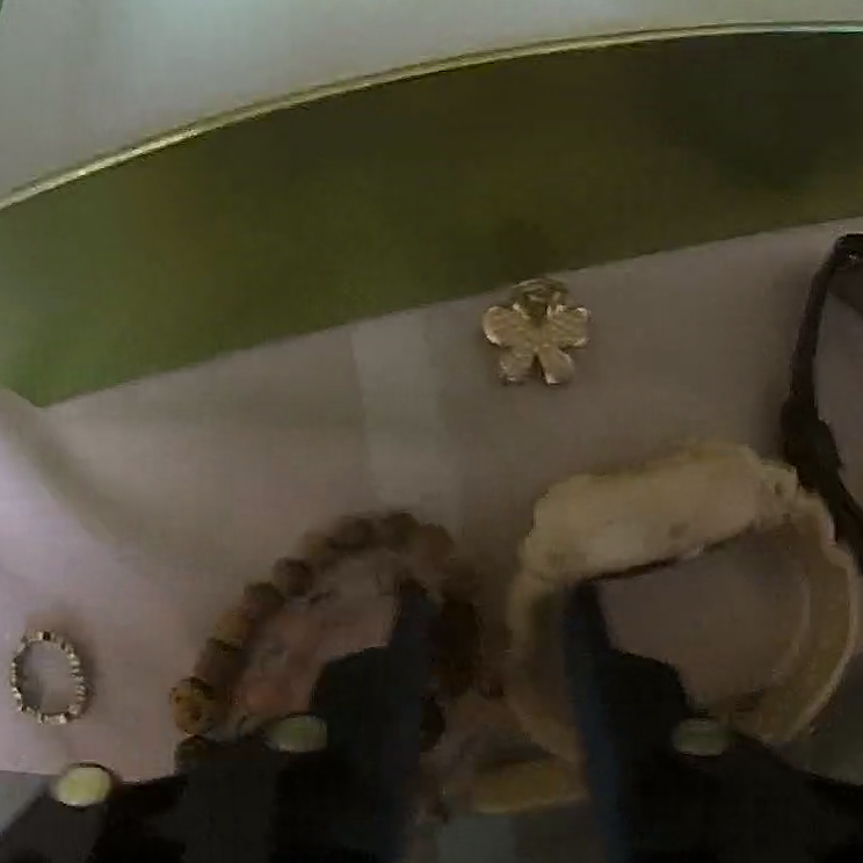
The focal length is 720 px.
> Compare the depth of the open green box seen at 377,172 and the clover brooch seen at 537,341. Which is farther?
clover brooch
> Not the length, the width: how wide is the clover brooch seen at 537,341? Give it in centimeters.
2
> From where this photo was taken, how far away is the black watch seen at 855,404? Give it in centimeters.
15
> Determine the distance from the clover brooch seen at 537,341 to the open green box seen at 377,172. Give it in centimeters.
5
